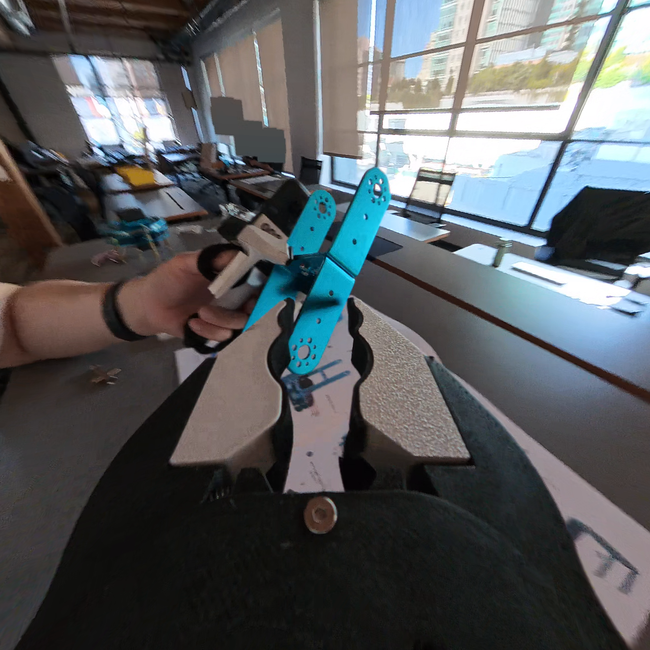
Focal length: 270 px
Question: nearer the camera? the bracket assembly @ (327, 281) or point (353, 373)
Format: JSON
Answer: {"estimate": "bracket assembly @ (327, 281)"}

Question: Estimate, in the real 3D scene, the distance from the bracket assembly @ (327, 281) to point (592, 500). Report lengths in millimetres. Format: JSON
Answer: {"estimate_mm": 281}

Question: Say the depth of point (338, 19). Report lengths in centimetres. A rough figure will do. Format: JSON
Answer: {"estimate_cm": 382}

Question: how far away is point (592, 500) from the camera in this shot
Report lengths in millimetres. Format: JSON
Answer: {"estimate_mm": 221}

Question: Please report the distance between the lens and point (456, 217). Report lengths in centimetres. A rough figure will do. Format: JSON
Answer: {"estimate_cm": 353}

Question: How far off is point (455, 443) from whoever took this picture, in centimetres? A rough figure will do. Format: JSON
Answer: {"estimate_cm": 7}

